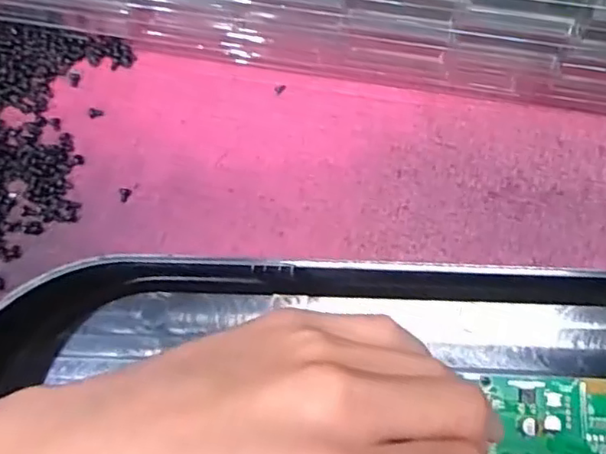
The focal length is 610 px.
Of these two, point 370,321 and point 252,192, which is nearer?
point 370,321

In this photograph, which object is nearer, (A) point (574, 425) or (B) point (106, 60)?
(A) point (574, 425)

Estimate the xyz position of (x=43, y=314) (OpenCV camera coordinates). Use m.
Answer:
(-0.107, 0.034, 0.282)

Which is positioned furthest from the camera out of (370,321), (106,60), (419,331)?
(419,331)

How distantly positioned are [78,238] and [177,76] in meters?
0.091

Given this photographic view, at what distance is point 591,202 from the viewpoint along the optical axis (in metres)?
0.277

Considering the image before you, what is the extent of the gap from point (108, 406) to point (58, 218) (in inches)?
5.44

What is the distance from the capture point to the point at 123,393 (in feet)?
0.637

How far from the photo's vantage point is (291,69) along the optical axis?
0.307m

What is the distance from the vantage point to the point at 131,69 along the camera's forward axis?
0.318m

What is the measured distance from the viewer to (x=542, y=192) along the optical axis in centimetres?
28.1

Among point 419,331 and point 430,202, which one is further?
point 419,331

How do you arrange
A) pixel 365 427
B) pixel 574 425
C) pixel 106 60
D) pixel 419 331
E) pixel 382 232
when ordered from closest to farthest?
pixel 365 427, pixel 574 425, pixel 382 232, pixel 106 60, pixel 419 331

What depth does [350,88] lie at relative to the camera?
30.3cm

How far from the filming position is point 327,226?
0.289m

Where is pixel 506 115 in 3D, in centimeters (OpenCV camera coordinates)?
(10.2, -5.5, 28.9)

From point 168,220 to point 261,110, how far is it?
2.69 inches

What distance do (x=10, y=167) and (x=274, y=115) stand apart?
126 millimetres

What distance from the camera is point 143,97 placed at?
1.031ft

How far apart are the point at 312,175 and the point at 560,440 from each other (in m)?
0.155

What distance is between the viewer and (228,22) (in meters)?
0.282

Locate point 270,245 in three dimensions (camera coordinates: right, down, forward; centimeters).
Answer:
(-1.3, 0.7, 29.2)

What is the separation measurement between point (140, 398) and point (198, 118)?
0.154m
